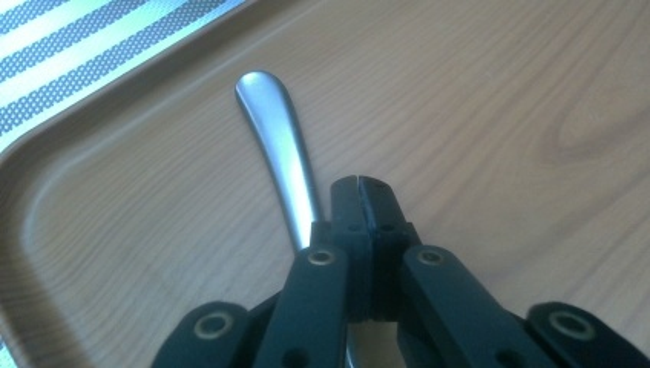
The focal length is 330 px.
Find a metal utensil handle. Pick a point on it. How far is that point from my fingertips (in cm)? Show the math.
Where the fingertips would meet: at (353, 206), depth ≈ 11.4 cm
Metal utensil handle: at (279, 144), depth ≈ 11.8 cm
Forward = object depth - fingertip depth = 11.8 - 11.4 = 0.4 cm
Right of the fingertips ≈ -2.6 cm
Down from the fingertips ≈ -2.1 cm
Total distance = √(forward² + right² + down²) = √(0.4² + (-2.6)² + (-2.1)²) = 3.4 cm
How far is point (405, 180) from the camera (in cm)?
12.0
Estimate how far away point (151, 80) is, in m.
0.122
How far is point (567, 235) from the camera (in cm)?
11.7
